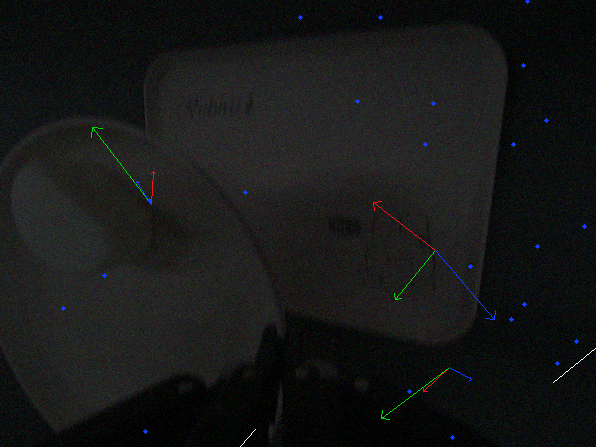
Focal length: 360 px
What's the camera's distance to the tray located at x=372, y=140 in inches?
10.6 in
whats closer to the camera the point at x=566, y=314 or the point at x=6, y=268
the point at x=6, y=268
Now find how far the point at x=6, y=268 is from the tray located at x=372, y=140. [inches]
9.6 in
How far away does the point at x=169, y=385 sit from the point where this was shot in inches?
4.4 in
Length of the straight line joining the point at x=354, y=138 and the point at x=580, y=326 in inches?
7.9 in
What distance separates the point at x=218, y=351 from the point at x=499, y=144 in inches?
8.6 in
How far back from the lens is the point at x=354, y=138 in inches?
10.8 in
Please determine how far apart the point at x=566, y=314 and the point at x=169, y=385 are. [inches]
10.0 in
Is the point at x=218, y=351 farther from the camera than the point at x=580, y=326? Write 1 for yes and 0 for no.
0
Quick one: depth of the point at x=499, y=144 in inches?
9.4 in
